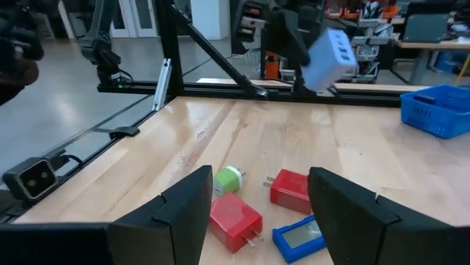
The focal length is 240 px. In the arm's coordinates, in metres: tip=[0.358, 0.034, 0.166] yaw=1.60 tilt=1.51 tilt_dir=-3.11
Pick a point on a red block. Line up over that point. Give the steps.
Red block: at (236, 224)
Going straight down, the gripper lands: below the picture
Gap right in the picture ~ -0.014 m
Gap up in the picture ~ 0.101 m
Picture right, in the arm's axes = (cos(yaw), sin(yaw)) = (cos(1.60), sin(1.60)) = (-0.029, 1.000)
Picture up, in the arm's axes = (-sin(yaw), cos(yaw)) = (-1.000, -0.029)
Move = gap right * picture right + gap up * picture up = -0.014 * (-0.029, 1.000) + 0.101 * (-1.000, -0.029) = (-0.101, -0.017) m
New position = tip + move = (0.358, 0.034) + (-0.101, -0.017) = (0.257, 0.017) m
Length of the move = sqrt((-0.101)**2 + (-0.017)**2) = 0.102 m
Already lined up (within 0.02 m)? 0.102 >= 0.02, so no
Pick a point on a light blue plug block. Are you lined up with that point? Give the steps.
Light blue plug block: at (330, 51)
Going straight down, the gripper lands: below the picture
Gap right in the picture ~ 0.092 m
Gap up in the picture ~ 0.176 m
Picture right, in the arm's axes = (cos(yaw), sin(yaw)) = (cos(1.60), sin(1.60)) = (-0.029, 1.000)
Picture up, in the arm's axes = (-sin(yaw), cos(yaw)) = (-1.000, -0.029)
Move = gap right * picture right + gap up * picture up = 0.092 * (-0.029, 1.000) + 0.176 * (-1.000, -0.029) = (-0.179, 0.087) m
New position = tip + move = (0.358, 0.034) + (-0.179, 0.087) = (0.179, 0.121) m
Length of the move = sqrt((-0.179)**2 + 0.087**2) = 0.199 m
Lined up (within 0.02 m)? 0.199 >= 0.02, so no
